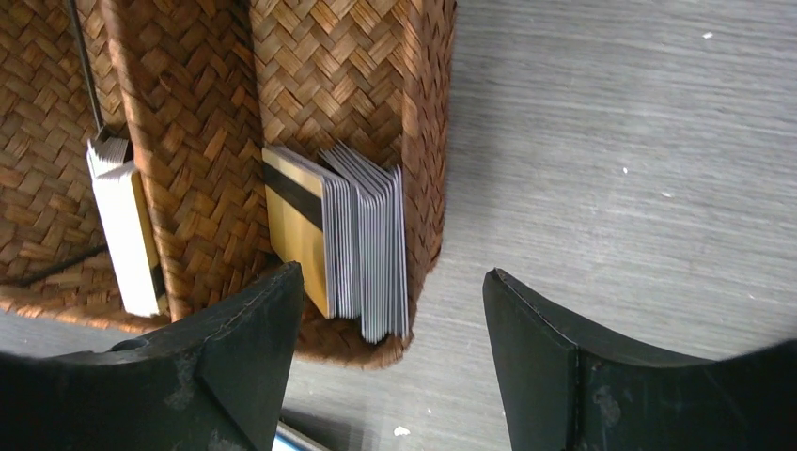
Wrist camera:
* **end effector lateral offset to the wicker basket at column 227, row 75:** Left by 72 mm.
